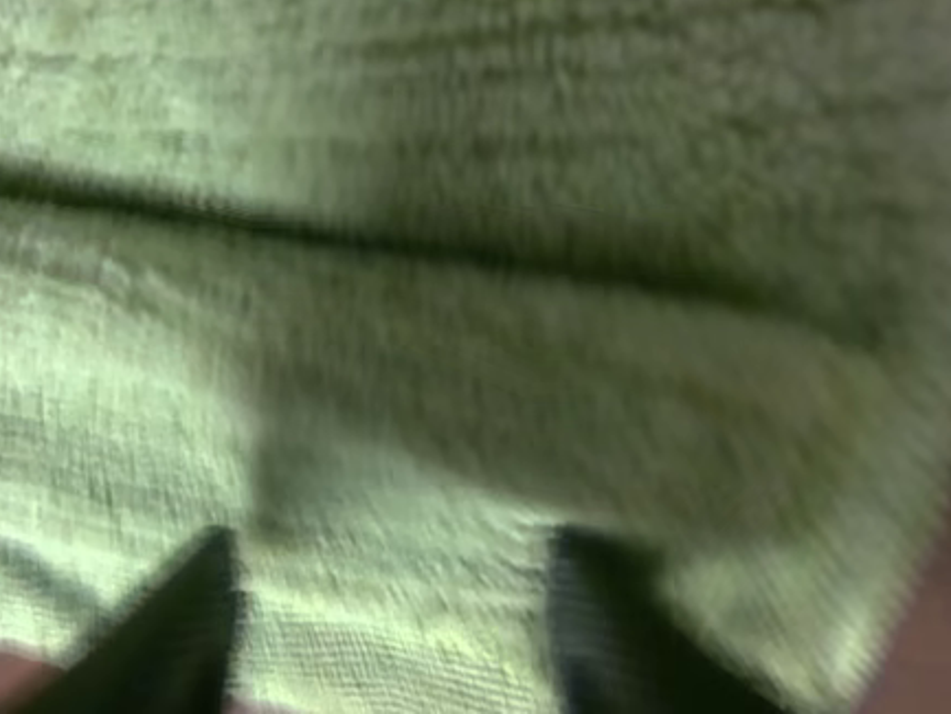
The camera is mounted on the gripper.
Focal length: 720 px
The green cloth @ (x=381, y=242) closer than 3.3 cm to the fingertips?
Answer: No.
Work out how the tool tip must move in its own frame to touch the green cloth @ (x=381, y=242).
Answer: Left 0.1 cm; up 4.3 cm; forward 1.2 cm.
